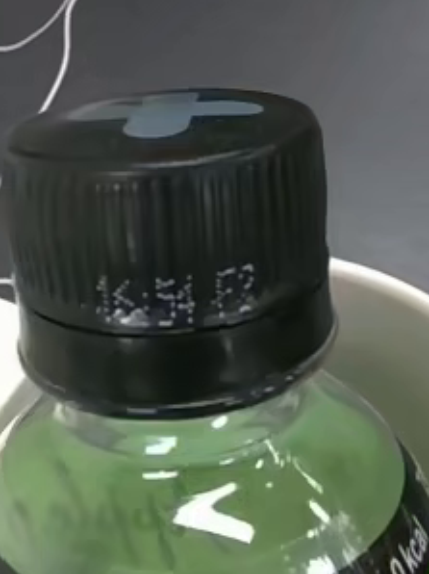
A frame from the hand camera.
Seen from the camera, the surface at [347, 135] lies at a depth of 130.9 centimeters.
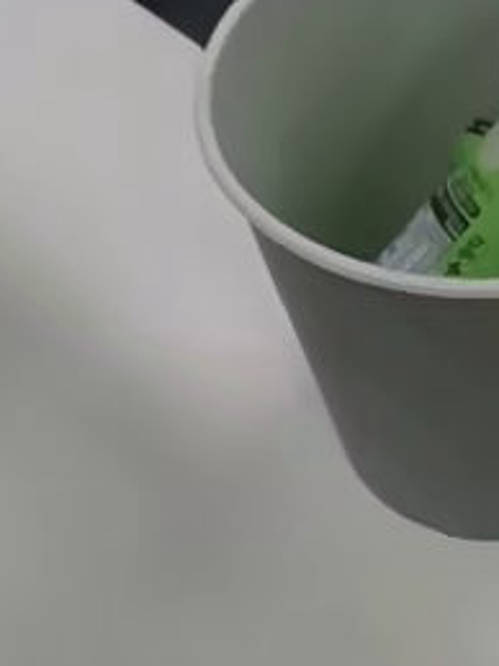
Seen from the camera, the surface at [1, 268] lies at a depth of 65.4 centimeters.
